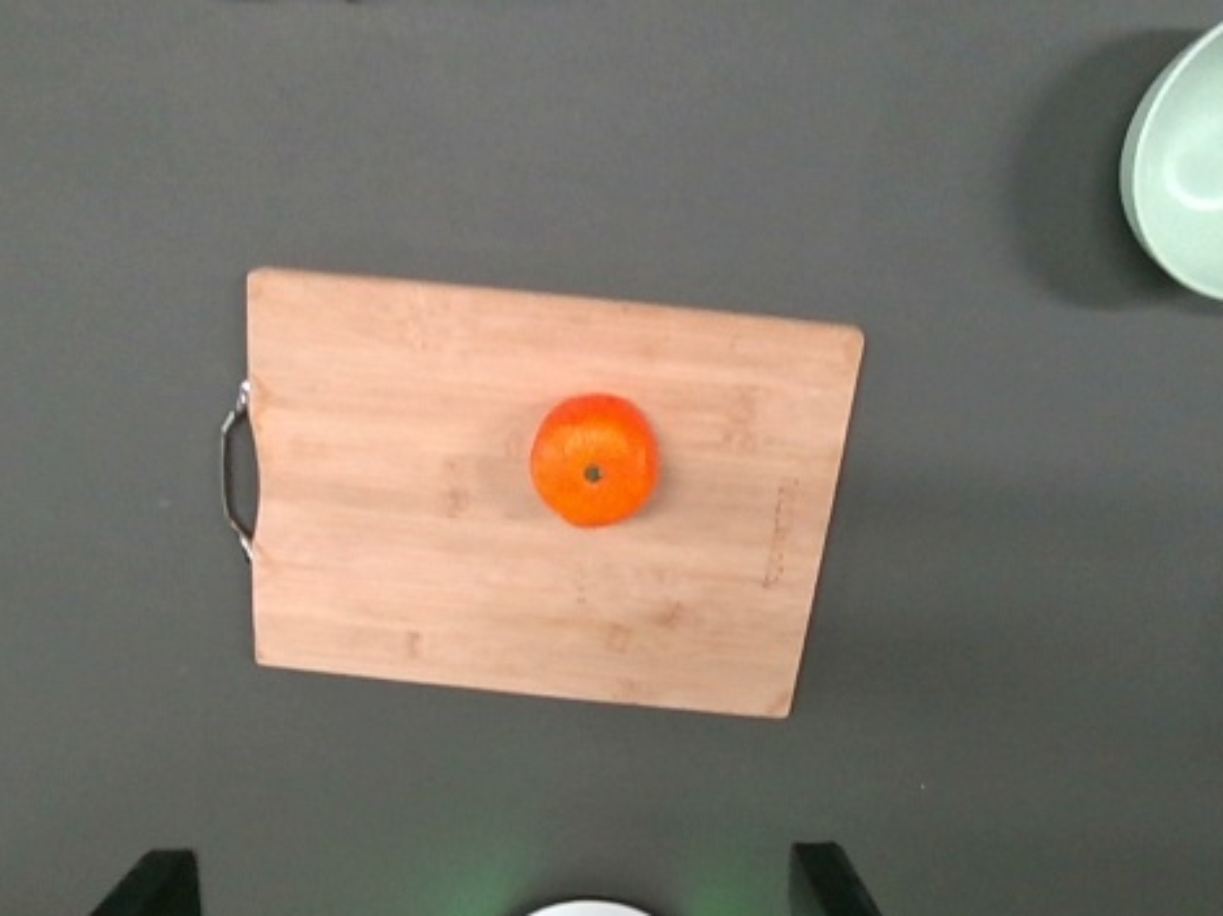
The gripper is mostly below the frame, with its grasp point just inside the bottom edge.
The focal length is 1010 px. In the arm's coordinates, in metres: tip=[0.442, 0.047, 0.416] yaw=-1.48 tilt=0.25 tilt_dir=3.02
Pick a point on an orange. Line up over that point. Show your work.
Orange: pixel (591, 451)
Where the gripper would land: (579, 410)
Offset right in the picture ≈ 0.006 m
Offset up in the picture ≈ -0.018 m
Picture right, in the arm's axes = (cos(yaw), sin(yaw)) = (cos(-1.48), sin(-1.48)) = (0.091, -0.996)
Picture up, in the arm's axes = (-sin(yaw), cos(yaw)) = (0.996, 0.091)
Move = offset right * picture right + offset up * picture up = 0.006 * (0.091, -0.996) + (-0.018) * (0.996, 0.091) = (-0.017, -0.008) m
Goal = tip + move = (0.442, 0.047) + (-0.017, -0.008) = (0.425, 0.039) m
Distance to move = sqrt((-0.017)^2 + (-0.008)^2) = 0.019 m
Already lined up (within 0.02 m)? 0.019 < 0.02, so yes
